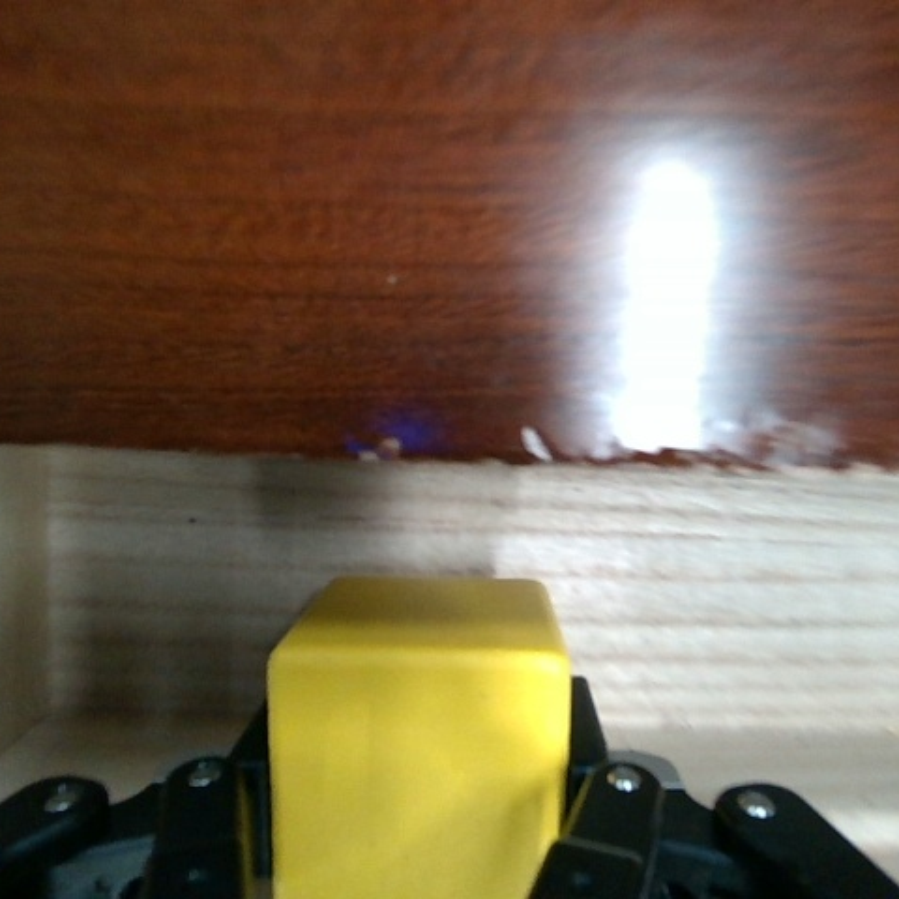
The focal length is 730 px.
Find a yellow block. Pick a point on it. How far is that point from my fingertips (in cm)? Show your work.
Where the fingertips would meet: at (438, 716), depth ≈ 16.4 cm
Yellow block: at (420, 692), depth ≈ 12.0 cm
Forward = object depth − fingertip depth = 12.0 − 16.4 = -4.4 cm
Right of the fingertips ≈ 0.0 cm
Down from the fingertips ≈ -2.0 cm
Distance = √(forward² + right² + down²) = √((-4.4)² + 0.0² + (-2.0)²) = 4.8 cm
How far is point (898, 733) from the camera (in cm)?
21.1
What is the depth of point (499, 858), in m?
0.12
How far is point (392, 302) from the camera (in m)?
0.10
